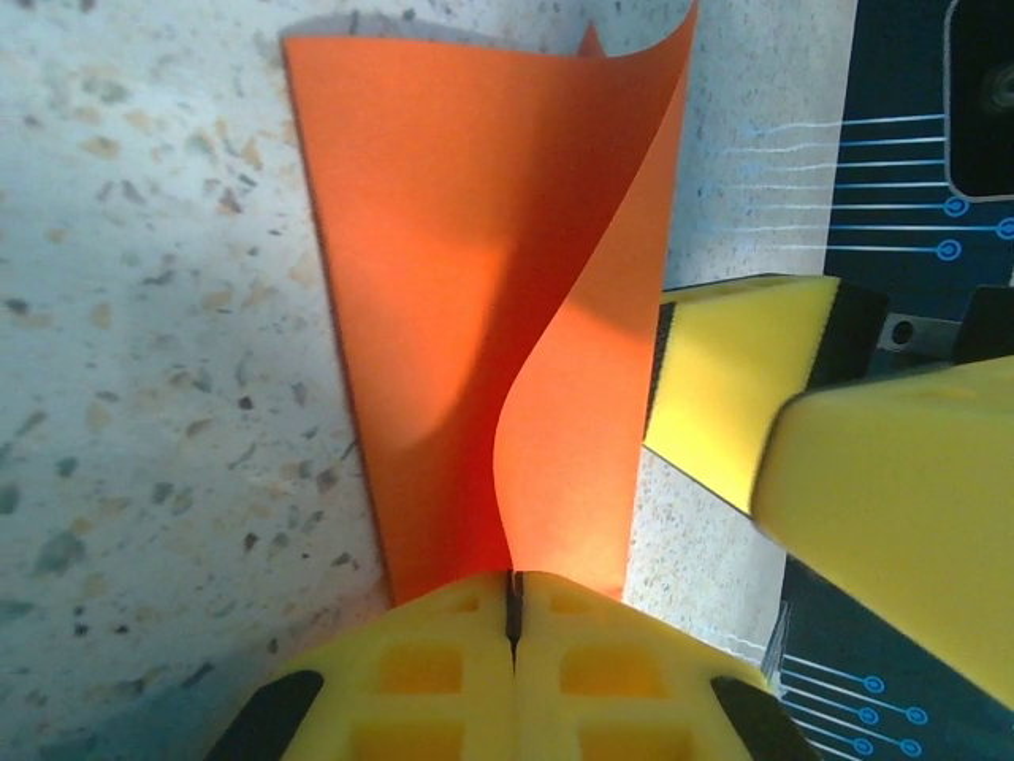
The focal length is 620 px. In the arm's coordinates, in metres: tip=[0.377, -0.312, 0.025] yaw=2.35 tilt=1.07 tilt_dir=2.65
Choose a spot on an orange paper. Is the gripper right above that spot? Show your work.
Orange paper: at (491, 186)
Where the gripper would land: (440, 581)
Error right in the image ≈ 0.006 m
Error up in the image ≈ 0.062 m
Image right, in the arm's axes = (cos(yaw), sin(yaw)) = (cos(2.35), sin(2.35)) = (-0.703, 0.711)
Image up, in the arm's axes = (-sin(yaw), cos(yaw)) = (-0.711, -0.703)
Move = error right · image right + error up · image up = 0.006 · (-0.703, 0.711) + 0.062 · (-0.711, -0.703) = (-0.048, -0.039) m
New position = tip + move = (0.377, -0.312) + (-0.048, -0.039) = (0.329, -0.351) m
Distance to move = √((-0.048)² + (-0.039)²) = 0.062 m
Lined up (within 0.02 m)? 0.062 ≥ 0.02, so no
